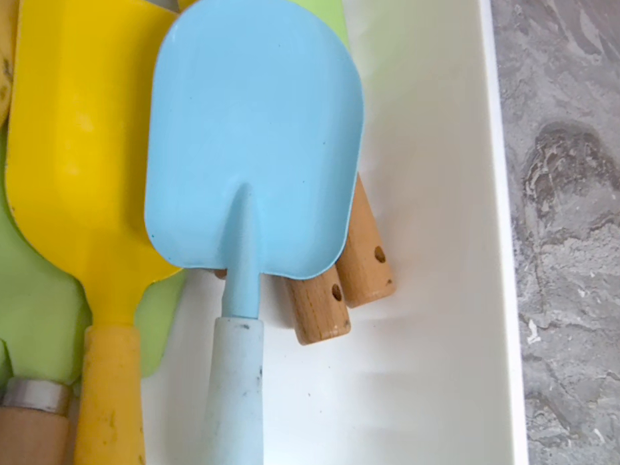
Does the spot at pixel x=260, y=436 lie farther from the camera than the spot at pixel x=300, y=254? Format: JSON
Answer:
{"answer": false}
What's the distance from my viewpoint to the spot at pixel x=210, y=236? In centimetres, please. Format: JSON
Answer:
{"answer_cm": 14.5}
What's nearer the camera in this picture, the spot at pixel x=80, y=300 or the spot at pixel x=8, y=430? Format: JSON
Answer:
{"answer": "spot at pixel x=8, y=430"}
